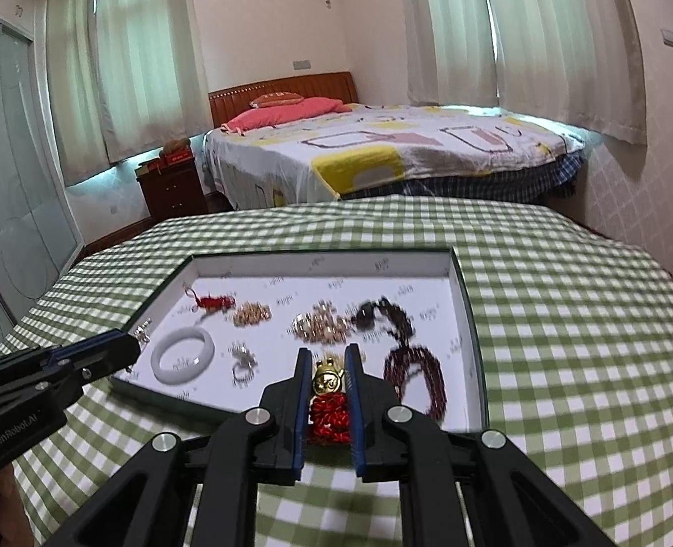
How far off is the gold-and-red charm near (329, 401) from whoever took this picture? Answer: 0.110 meters
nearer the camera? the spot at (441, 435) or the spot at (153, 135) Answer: The spot at (441, 435)
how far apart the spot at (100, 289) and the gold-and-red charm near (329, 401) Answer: 0.509 meters
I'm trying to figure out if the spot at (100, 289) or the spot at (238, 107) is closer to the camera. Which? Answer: The spot at (100, 289)
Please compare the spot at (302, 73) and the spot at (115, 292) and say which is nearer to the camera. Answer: The spot at (115, 292)
